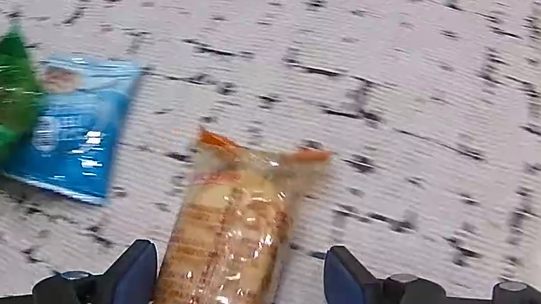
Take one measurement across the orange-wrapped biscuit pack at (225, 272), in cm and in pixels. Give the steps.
Actual span ~ 3.2 cm
Opposite edges: (166, 252), (275, 290)
Span in pixels = sqrt((275 - 166)**2 + (290 - 252)**2) = 115 px
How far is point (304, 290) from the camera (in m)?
0.159
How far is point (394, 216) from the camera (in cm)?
17.0
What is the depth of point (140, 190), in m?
0.189
